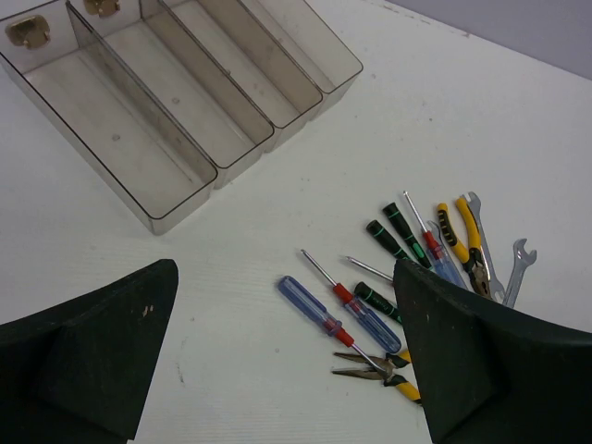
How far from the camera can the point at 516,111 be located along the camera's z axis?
0.607m

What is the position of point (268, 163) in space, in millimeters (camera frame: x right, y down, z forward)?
(-35, -76, 429)

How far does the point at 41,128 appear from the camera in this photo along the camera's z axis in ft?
1.175

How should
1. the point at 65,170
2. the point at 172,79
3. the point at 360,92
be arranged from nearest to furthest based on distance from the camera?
1. the point at 65,170
2. the point at 172,79
3. the point at 360,92

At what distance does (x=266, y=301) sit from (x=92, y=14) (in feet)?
1.149

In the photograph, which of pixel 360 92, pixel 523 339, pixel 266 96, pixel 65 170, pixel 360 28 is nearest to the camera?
pixel 523 339

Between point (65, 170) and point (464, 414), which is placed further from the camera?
point (65, 170)

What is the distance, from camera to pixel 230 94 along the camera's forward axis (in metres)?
0.400

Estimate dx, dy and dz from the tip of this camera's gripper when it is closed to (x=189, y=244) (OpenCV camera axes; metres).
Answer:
(-0.107, 0.002, 0.224)

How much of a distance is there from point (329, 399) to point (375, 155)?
303 mm

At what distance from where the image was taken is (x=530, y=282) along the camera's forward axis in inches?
20.02

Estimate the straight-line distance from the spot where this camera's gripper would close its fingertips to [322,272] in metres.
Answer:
0.264

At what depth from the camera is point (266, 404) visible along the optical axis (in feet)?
1.162

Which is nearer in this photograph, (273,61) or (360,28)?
(273,61)

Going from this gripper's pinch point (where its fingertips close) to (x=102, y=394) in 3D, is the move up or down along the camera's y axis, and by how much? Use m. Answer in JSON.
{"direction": "down", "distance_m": 0.028}

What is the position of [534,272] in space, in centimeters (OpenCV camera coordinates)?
(34.1, 6.5, 51.7)

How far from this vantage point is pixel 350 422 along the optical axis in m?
0.375

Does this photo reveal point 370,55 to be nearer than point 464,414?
No

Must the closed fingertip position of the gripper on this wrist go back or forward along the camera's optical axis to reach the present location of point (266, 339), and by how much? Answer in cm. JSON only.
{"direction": "forward", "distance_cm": 22.2}

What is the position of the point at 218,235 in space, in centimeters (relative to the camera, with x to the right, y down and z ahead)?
(-8.5, 0.9, 38.6)

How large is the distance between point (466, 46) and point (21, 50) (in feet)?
2.081

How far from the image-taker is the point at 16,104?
1.168ft

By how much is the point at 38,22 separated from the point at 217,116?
185mm

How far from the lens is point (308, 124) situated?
46.3 cm

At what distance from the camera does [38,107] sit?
356 mm

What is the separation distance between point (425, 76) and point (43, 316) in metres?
0.599

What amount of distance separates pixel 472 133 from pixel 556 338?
56.4 cm
